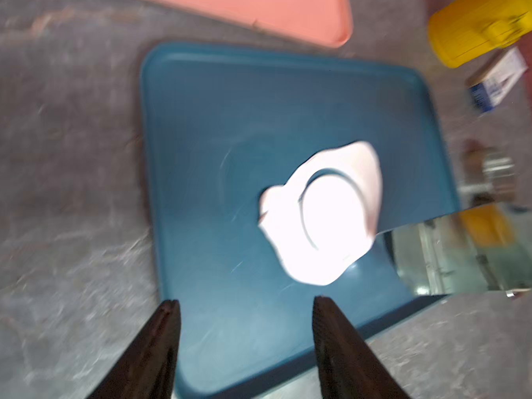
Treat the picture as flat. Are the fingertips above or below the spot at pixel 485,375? The fingertips appear above the spot at pixel 485,375 in the picture.
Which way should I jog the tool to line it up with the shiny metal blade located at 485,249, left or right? The shiny metal blade located at 485,249? right.
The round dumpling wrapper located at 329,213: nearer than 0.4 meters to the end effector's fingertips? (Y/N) Y.
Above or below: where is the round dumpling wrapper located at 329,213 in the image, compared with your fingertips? The round dumpling wrapper located at 329,213 appears above the fingertips in the image.
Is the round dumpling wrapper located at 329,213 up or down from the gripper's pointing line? It's down in the gripper's frame.
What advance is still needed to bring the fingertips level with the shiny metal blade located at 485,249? 95 millimeters.
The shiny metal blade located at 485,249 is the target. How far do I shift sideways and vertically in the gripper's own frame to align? Move the gripper 190 millimeters right and 66 millimeters down.
